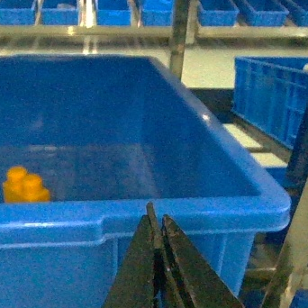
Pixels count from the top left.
Distance from camera: which is greater, the surface at x=274, y=74 or the surface at x=180, y=50? Format: JSON
Answer: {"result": "surface at x=180, y=50"}
If I drew a straight line from the surface at x=135, y=175 to the yellow brick near x=24, y=185, how long would it be? I need it in mm. Format: JSON
Answer: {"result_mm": 198}
How far does the camera sit from the yellow brick near x=24, y=185? I need it in mm. Format: JSON
Answer: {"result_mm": 448}
